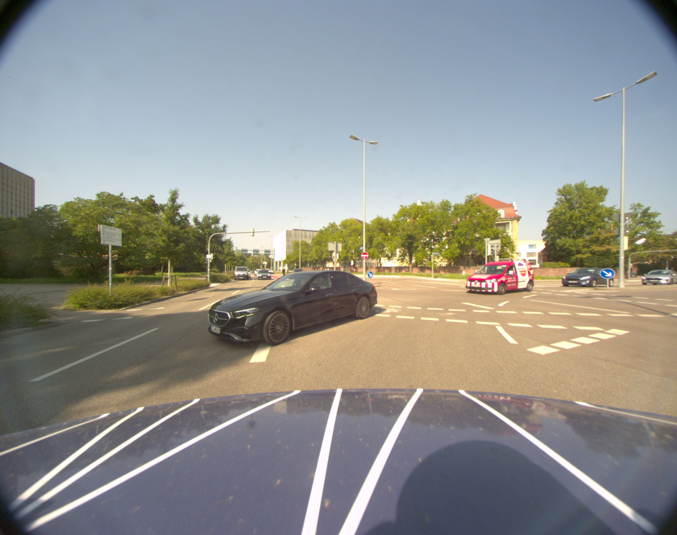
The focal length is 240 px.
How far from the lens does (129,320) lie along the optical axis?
8.28 meters

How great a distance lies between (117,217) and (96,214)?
1.18 meters

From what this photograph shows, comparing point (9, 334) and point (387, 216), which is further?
point (387, 216)

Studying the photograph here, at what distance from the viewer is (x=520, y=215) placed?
61272 mm

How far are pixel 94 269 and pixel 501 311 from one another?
99.8 ft

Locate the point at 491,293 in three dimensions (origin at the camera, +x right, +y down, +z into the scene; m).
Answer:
(7.72, 1.18, 12.09)

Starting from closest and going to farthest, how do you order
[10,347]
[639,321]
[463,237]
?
[10,347] → [639,321] → [463,237]

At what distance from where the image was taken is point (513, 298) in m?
11.5

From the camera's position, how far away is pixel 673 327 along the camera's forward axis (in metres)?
6.06

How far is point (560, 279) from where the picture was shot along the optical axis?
38644mm

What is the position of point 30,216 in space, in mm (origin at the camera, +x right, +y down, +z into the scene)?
(-22860, -3935, 17543)

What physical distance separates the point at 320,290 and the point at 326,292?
0.78 ft

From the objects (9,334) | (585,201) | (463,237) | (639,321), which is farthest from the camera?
(585,201)

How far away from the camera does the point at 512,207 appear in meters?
63.0

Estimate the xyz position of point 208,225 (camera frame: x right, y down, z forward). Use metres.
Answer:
(-39.03, -13.13, 70.73)

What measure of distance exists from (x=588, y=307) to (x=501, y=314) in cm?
414

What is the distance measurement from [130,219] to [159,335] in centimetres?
1951

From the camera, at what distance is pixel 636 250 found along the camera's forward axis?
47.8m

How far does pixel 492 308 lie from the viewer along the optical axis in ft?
29.7

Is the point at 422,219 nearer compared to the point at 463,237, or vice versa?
the point at 463,237

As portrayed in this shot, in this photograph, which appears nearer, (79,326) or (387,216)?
(79,326)

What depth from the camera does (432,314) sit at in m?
8.26

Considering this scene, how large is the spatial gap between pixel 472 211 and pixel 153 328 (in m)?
60.9
